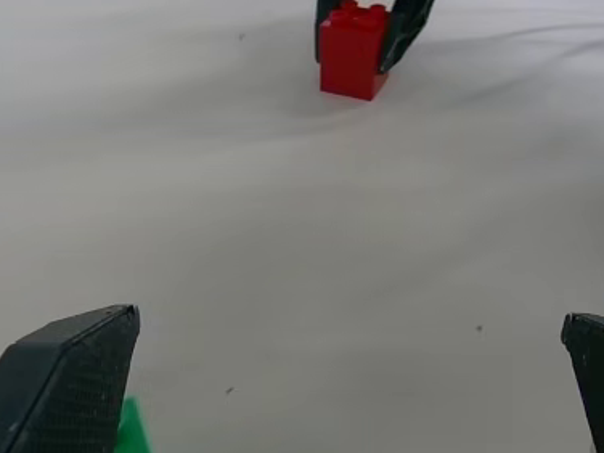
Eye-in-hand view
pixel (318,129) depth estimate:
32.8cm
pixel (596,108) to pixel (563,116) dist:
2.4cm
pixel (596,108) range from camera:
34.9cm
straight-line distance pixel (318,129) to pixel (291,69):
6.8cm
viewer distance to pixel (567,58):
39.5cm
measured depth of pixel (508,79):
37.1cm
